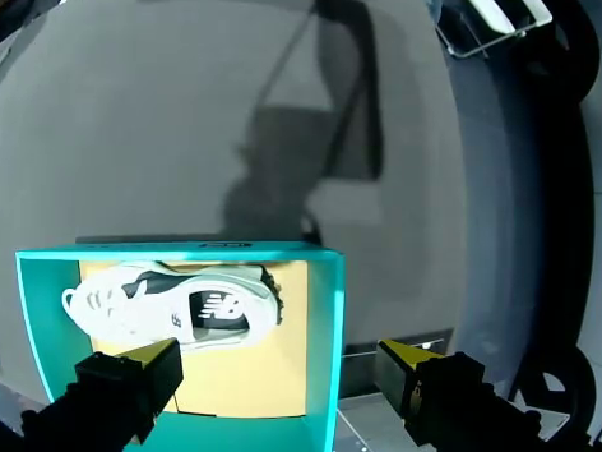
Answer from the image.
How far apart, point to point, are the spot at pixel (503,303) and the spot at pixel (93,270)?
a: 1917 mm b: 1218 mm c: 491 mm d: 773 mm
a
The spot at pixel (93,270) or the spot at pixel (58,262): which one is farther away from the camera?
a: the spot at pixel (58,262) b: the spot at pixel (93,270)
b
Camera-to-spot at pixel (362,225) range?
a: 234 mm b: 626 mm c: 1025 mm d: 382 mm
d
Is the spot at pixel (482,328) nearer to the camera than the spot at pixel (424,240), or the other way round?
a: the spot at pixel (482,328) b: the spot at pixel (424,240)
b
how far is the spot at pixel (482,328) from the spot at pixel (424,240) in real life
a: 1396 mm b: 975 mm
a
